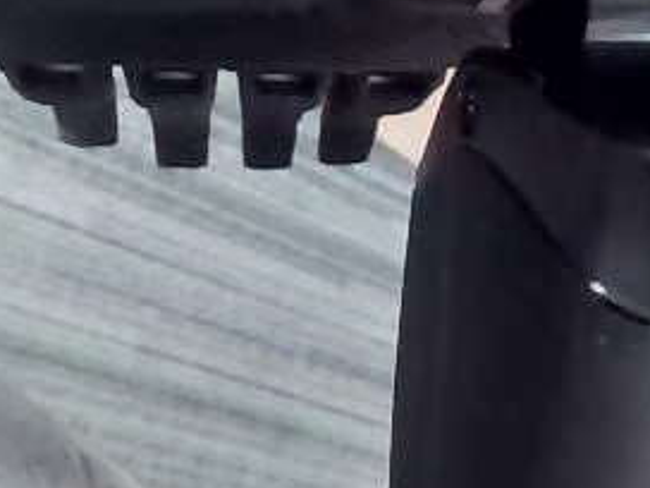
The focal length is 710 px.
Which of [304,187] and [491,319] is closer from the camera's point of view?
[491,319]

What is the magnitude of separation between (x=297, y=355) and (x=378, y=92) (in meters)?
0.430

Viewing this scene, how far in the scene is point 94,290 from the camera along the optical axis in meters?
0.469

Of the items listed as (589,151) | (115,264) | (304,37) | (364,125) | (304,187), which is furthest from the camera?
(304,187)

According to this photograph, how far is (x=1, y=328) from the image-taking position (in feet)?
1.419

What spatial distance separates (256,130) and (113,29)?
0.054 metres

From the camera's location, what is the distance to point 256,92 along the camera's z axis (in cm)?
12.3

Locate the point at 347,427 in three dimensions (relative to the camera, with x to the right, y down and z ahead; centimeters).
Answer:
(1.7, 14.1, 54.5)

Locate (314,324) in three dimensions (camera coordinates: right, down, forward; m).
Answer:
(-0.009, 0.063, 0.552)

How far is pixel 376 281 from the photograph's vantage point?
59.4 cm

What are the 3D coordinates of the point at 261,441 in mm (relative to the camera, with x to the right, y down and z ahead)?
(-46, 142, 505)

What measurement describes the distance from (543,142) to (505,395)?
1.7 cm

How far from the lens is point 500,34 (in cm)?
9.3

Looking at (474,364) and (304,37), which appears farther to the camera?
(304,37)

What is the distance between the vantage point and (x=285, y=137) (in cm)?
14.3

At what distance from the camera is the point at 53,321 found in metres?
0.450

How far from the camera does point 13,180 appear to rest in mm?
458

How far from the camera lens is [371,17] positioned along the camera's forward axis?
9.0 cm

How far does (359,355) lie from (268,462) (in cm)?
11.5

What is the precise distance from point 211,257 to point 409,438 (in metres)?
0.468

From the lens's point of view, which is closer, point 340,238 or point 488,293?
point 488,293

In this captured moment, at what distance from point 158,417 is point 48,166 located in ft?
0.603

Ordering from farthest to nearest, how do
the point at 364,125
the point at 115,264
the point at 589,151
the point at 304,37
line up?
the point at 115,264 → the point at 364,125 → the point at 304,37 → the point at 589,151
